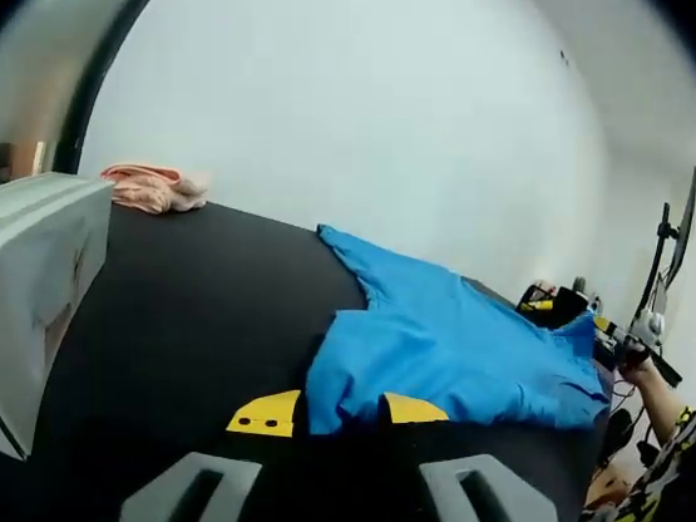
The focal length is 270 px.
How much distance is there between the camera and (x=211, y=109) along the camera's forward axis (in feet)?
1.52

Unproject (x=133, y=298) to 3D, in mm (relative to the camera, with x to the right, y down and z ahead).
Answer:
(-142, 22, 132)

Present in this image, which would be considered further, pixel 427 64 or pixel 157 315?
pixel 427 64

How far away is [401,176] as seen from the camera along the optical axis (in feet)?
2.32

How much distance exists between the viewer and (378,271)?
1.404 ft

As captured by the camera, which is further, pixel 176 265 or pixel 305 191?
pixel 305 191

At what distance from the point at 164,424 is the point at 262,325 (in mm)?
105

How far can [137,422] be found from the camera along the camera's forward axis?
0.209 feet

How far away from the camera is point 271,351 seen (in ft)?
0.49

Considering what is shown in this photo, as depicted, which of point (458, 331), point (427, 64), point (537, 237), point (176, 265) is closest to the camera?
point (176, 265)

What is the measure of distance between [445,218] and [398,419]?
2.695 ft

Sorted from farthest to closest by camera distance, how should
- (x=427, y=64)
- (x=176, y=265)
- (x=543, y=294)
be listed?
(x=543, y=294)
(x=427, y=64)
(x=176, y=265)

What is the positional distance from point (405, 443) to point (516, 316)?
57.4 cm

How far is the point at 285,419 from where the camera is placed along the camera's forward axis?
0.263 ft

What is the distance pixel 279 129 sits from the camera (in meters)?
0.55

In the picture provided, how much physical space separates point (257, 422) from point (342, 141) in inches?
25.29

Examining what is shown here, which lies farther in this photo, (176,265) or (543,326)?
(543,326)

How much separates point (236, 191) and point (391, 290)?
42.6cm

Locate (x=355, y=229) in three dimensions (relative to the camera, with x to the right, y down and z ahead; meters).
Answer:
(0.020, -0.086, 0.714)

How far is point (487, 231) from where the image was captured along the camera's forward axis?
928 mm

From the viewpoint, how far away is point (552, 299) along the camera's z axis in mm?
655

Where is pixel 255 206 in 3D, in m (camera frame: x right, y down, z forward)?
(-0.217, -0.131, 0.591)

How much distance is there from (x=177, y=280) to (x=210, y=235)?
0.16 m
